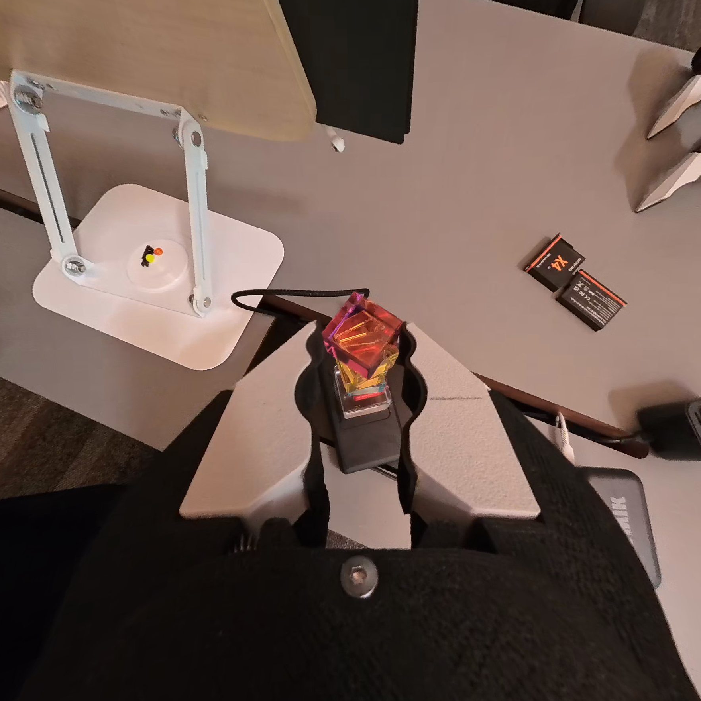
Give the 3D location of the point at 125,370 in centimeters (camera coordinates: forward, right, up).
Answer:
(31.9, -21.6, -2.0)

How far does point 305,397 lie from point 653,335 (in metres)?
0.391

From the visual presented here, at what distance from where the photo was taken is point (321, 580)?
1.95 inches

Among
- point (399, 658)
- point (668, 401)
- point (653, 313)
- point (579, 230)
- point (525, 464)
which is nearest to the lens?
point (399, 658)

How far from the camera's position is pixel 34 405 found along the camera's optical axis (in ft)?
3.366

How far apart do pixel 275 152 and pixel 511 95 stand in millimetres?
324

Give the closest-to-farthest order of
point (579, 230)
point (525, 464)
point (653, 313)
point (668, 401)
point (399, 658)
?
point (399, 658)
point (525, 464)
point (668, 401)
point (653, 313)
point (579, 230)

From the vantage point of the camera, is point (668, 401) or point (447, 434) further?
point (668, 401)

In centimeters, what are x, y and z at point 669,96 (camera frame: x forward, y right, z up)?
(42.0, 43.2, 34.3)

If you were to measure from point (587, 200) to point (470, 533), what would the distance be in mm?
453

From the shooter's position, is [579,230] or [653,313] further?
[579,230]

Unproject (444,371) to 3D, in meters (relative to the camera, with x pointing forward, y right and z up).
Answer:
(0.101, 0.030, -0.007)

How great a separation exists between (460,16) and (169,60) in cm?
51.8

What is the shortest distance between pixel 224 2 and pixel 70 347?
12.84 inches

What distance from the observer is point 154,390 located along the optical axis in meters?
0.312

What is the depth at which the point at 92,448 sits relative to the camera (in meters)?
0.980

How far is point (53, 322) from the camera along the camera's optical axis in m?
0.337

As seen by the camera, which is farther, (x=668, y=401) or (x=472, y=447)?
(x=668, y=401)

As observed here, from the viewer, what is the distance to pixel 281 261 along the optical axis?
0.351 meters

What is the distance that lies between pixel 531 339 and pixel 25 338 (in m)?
0.506

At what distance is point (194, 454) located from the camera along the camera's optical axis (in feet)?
0.251

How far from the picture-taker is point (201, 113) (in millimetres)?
238

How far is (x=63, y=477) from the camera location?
3.139 ft
